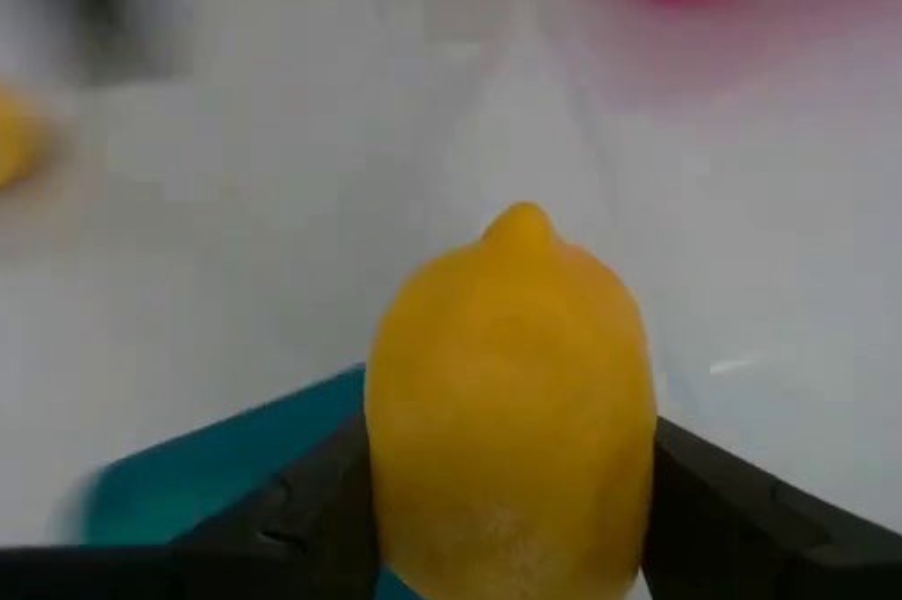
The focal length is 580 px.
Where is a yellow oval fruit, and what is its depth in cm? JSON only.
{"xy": [510, 396], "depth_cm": 7.6}
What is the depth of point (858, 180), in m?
0.216
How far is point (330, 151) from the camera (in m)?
0.255
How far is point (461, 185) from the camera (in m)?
0.242
